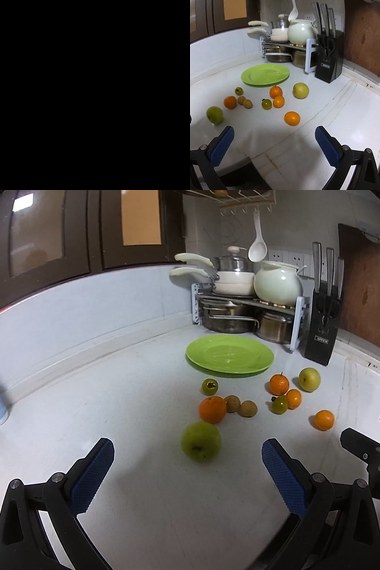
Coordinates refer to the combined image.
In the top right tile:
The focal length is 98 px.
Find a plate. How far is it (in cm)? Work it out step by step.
Location: (265, 75)
Endpoints: (240, 77), (289, 72)
Apparent size = √((289 - 240)² + (77 - 72)²) = 49 px
Physical size ≈ 21.8 cm
Depth = focal length · physical size / apparent size = 98 · 21.8 / 49 = 43.6 cm
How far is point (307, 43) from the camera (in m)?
0.340
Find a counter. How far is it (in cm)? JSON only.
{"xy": [345, 123], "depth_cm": 21.1}
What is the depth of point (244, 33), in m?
0.530
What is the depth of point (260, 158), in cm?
16.6
